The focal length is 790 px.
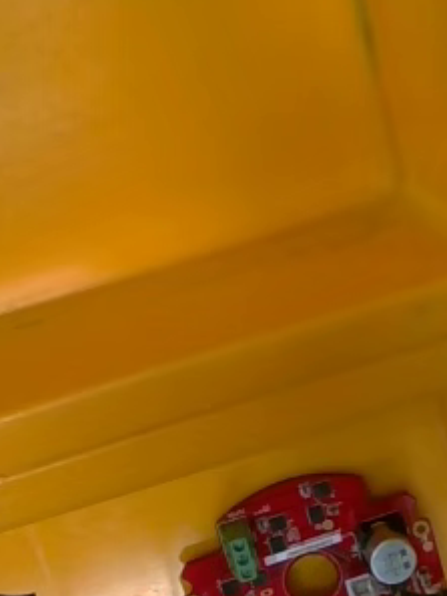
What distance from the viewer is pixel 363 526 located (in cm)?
28.2

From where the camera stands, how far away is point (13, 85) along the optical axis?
0.744 ft

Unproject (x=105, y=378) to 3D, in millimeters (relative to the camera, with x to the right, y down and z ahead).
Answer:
(-29, 19, 193)

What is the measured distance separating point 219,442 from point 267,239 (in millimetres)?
74

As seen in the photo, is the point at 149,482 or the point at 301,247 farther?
the point at 301,247

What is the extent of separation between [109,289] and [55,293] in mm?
17

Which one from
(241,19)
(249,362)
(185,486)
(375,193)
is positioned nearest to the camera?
(249,362)

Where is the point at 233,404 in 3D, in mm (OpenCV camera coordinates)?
(2, 26, 196)

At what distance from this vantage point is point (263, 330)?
7.62 inches

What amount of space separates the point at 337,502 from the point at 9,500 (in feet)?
0.42

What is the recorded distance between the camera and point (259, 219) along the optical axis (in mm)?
247

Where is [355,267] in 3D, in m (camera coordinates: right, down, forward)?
(0.036, -0.008, 0.213)

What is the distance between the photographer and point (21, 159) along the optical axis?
9.20 inches

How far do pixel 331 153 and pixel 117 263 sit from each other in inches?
2.96

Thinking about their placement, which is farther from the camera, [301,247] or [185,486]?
[185,486]

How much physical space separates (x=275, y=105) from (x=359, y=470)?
132 mm

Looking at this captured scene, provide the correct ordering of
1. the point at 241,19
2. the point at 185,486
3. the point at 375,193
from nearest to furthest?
the point at 241,19 → the point at 375,193 → the point at 185,486

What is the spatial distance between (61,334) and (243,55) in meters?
0.10

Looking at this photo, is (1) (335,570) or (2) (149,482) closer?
(2) (149,482)

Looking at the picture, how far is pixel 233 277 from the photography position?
0.23 m

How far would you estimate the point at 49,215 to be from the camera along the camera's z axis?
9.44 inches

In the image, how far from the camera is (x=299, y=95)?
23.7 centimetres

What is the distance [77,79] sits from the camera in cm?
22.8
